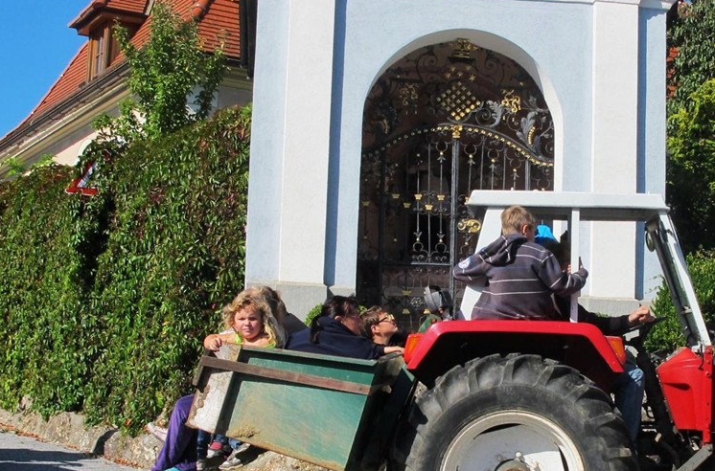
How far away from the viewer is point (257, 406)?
634cm

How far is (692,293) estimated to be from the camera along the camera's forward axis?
6.45 meters

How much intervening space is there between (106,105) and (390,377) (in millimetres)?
16431

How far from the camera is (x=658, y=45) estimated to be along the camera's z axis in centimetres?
1305

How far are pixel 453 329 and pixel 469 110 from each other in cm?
759

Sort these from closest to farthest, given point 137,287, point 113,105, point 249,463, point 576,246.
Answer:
point 576,246 → point 249,463 → point 137,287 → point 113,105

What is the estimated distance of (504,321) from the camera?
20.1 ft

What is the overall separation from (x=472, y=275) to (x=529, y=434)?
878 millimetres

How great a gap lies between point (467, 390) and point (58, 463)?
6288 mm

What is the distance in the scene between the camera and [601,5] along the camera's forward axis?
42.2 ft

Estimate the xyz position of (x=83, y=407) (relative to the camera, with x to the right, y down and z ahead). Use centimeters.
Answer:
(-290, 183, 1303)

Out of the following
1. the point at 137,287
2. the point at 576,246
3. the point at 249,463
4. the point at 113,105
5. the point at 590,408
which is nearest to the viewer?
the point at 590,408

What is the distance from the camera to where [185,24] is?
16.8 meters

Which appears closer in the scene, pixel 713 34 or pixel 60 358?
pixel 60 358

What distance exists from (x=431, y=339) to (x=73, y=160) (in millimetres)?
18543

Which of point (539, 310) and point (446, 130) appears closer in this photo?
point (539, 310)

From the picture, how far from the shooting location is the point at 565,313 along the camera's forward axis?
6.33m

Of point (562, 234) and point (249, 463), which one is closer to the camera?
point (562, 234)

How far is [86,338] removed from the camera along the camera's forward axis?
13020mm

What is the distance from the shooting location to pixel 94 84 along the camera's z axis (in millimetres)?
21876

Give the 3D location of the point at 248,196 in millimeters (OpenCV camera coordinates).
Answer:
(-1069, -382, 12051)

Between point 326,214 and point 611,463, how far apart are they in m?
6.79

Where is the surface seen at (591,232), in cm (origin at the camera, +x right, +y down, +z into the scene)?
(231, -3, 1183)
